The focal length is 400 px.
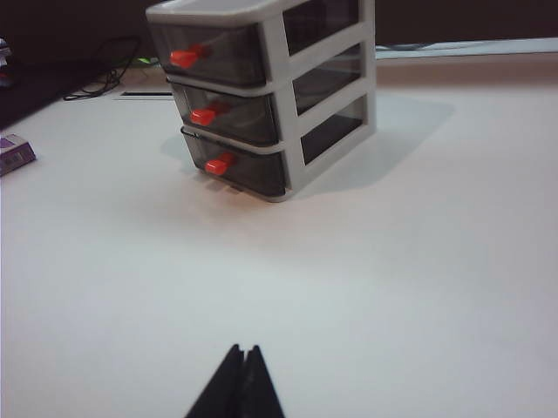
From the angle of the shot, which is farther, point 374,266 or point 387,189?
point 387,189

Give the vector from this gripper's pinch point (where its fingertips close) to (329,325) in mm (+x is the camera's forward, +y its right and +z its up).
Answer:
(154, 37, -37)

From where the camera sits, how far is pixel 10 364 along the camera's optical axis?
0.256m

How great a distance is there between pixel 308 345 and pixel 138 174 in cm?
28.6

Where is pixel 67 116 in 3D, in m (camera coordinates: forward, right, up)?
(0.599, -0.325, 0.138)

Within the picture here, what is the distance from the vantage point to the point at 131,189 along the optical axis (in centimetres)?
41.2

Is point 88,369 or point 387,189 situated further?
point 387,189

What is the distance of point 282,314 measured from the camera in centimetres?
26.1

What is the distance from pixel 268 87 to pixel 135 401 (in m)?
0.227

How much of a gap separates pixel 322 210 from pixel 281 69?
0.397 feet

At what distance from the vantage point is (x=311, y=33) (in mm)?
322

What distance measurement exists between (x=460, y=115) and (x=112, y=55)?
653 millimetres

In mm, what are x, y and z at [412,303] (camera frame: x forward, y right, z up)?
(256, 83, -62)

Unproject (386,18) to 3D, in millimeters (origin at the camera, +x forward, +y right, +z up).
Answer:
(582, 150, 276)

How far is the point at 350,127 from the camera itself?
41.6cm

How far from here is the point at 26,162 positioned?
48.8cm

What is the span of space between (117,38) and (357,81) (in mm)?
562

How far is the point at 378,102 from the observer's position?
1.659 ft

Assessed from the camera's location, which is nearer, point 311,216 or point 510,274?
point 510,274

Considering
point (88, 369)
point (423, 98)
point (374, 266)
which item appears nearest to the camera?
point (88, 369)

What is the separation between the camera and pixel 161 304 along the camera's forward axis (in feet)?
0.922

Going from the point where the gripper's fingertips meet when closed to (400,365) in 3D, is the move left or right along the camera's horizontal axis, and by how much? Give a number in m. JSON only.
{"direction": "right", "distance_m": 0.074}

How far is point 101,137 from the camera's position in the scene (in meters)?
0.522

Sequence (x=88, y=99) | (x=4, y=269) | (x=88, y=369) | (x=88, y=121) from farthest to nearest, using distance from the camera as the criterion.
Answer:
1. (x=88, y=99)
2. (x=88, y=121)
3. (x=4, y=269)
4. (x=88, y=369)

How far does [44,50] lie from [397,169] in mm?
812

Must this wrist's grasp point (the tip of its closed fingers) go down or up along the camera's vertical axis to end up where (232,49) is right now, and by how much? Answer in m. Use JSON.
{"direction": "up", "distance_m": 0.151}

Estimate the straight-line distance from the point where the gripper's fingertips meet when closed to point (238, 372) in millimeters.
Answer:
4
